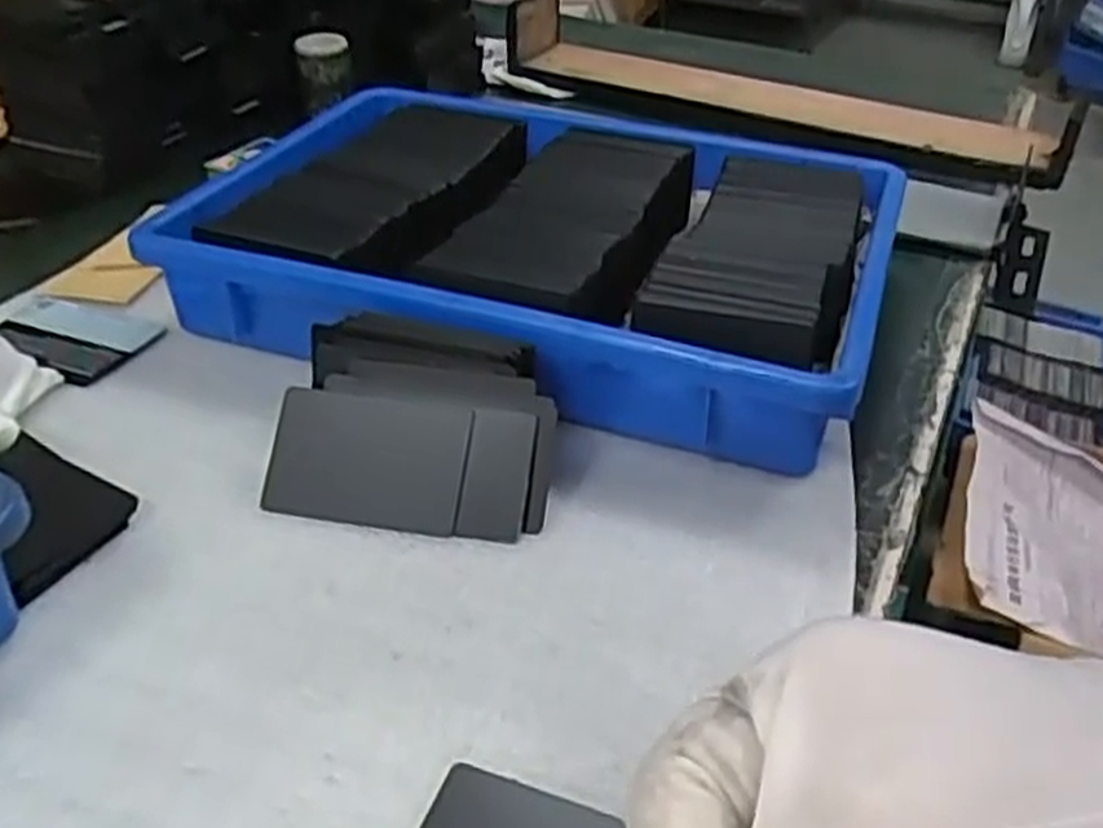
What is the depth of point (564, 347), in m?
0.53
